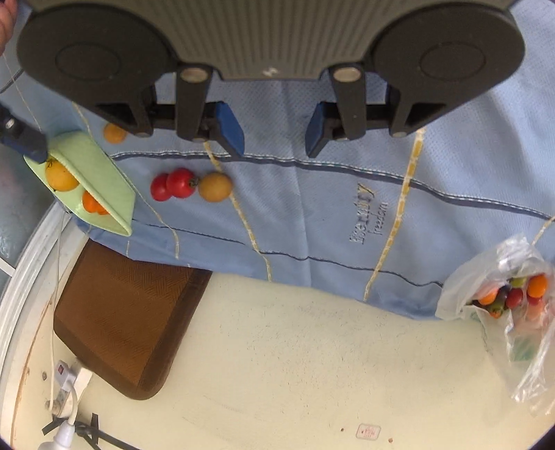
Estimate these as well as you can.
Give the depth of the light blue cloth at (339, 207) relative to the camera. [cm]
21.5 centimeters
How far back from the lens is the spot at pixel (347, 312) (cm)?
37.1 centimeters
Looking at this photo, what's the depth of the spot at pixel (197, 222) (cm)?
33.5 centimeters
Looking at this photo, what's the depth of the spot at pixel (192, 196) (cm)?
27.8 centimeters
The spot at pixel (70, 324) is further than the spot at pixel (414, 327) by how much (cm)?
6.4 centimeters
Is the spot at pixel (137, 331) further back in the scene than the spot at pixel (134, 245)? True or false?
false
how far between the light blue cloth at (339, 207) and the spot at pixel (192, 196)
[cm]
15.8 centimeters
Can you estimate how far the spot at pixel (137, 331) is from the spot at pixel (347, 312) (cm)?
35.8 centimeters
